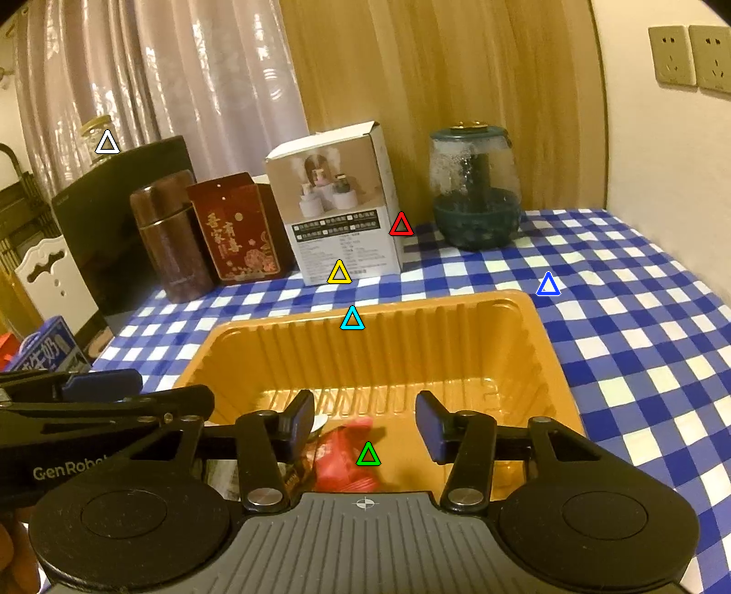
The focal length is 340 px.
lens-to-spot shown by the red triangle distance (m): 0.500
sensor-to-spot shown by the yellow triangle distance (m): 0.447
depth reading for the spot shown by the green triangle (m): 0.233
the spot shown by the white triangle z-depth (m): 0.600
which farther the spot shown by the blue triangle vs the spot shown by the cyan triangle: spot shown by the blue triangle
